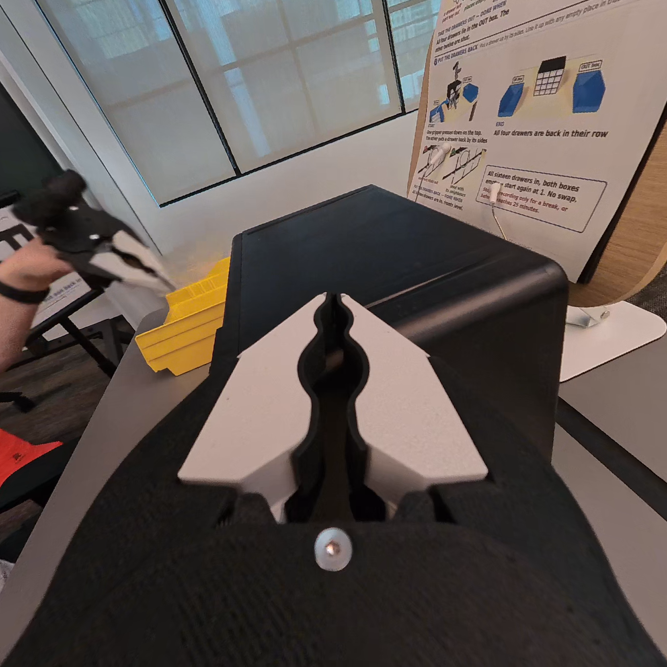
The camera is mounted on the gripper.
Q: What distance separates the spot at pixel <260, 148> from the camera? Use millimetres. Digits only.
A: 2668
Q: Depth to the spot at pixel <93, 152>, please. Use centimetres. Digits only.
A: 234.7
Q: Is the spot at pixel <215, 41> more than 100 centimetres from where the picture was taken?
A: yes
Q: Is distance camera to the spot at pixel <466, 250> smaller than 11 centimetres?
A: no
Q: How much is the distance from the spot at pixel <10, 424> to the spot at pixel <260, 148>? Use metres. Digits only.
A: 2.612
